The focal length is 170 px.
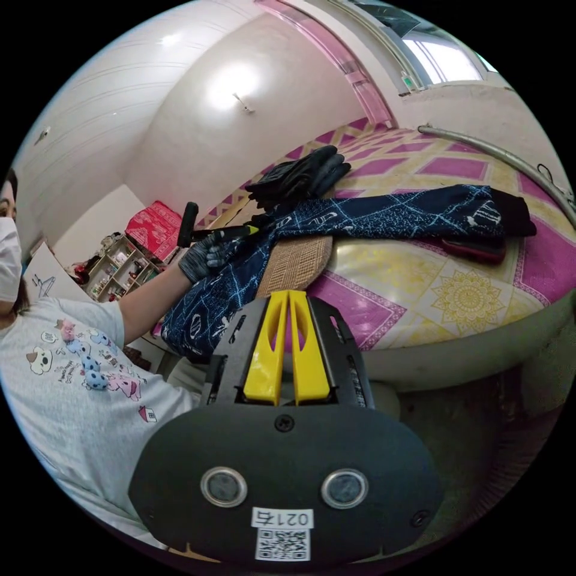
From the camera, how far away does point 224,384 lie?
0.199 feet

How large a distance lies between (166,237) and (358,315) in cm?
355.2

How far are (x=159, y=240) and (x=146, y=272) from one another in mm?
633

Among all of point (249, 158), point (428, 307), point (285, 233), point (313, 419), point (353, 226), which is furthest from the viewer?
point (249, 158)

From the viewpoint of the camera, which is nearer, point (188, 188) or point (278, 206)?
point (278, 206)

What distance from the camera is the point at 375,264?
250mm

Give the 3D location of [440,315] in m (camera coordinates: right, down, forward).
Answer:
(0.176, 0.025, 0.149)

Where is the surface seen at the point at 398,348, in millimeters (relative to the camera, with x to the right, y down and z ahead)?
(129, 64, 170)

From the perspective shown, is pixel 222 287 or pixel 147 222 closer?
pixel 222 287

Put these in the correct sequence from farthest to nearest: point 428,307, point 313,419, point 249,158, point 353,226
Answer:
point 249,158 → point 353,226 → point 428,307 → point 313,419

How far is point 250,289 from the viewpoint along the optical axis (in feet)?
1.267

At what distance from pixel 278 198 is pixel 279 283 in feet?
1.436

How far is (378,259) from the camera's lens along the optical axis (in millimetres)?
252

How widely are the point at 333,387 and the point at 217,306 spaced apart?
44.0cm

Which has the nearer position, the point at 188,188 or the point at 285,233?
the point at 285,233

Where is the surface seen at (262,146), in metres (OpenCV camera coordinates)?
(-0.348, -1.901, 1.679)

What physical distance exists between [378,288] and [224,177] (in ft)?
9.234

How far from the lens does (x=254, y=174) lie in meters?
2.041

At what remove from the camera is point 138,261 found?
7.785 feet

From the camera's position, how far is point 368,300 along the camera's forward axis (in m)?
0.223

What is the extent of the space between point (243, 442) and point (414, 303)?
0.733 ft

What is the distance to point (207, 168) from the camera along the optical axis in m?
1.999

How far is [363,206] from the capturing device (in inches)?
14.56
